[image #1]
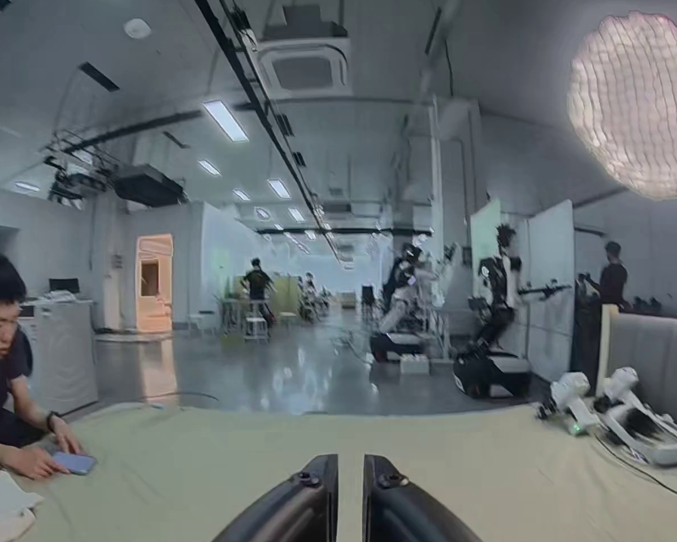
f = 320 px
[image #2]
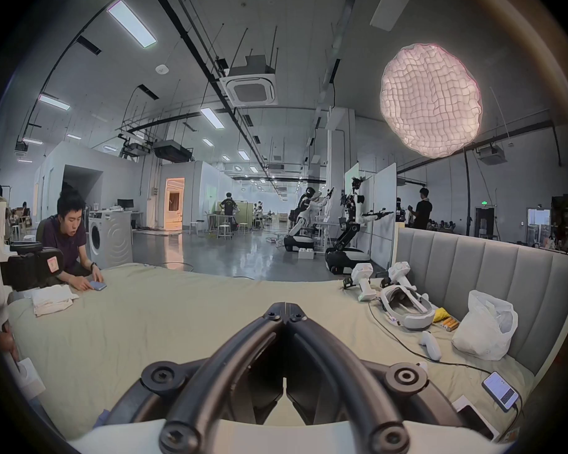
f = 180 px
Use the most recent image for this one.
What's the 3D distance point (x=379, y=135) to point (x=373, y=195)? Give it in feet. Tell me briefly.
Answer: About 15.4 ft, straight-line.
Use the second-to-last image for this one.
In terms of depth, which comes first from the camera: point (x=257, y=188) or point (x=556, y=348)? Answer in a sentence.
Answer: It's point (x=556, y=348).
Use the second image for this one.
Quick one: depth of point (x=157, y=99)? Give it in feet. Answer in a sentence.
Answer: I'd say 12.4 ft.
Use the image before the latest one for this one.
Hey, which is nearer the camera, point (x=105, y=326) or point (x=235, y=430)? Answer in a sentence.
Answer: Point (x=235, y=430) is the nearer one.
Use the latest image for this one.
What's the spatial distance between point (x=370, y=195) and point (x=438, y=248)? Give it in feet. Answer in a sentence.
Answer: I'd say 9.9 ft.
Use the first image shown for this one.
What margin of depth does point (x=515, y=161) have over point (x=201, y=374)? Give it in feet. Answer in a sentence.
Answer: Point (x=515, y=161) is farther by 10.0 ft.
